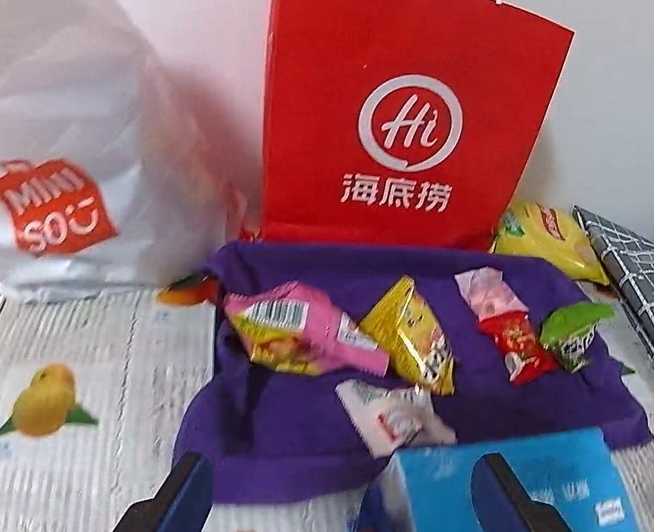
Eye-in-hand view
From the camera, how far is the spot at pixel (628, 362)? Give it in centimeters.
around 38.0 cm
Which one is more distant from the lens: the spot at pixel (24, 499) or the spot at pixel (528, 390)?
the spot at pixel (528, 390)
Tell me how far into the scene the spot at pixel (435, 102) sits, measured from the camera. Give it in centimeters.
around 32.5 cm
